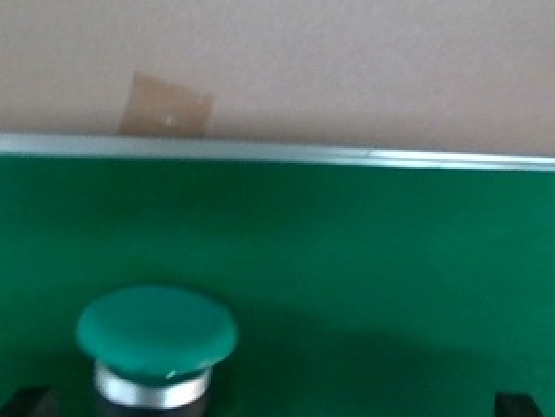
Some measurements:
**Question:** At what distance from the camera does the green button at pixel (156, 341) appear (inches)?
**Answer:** about 7.5 inches

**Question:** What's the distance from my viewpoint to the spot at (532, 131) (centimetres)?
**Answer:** about 26.0 centimetres

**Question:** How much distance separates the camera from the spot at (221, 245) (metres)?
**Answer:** about 0.201 metres

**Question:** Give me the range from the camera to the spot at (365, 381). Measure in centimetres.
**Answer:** about 20.9 centimetres

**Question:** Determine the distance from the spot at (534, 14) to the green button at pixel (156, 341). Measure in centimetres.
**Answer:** about 16.8 centimetres

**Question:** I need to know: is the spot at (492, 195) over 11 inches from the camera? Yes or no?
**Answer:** no

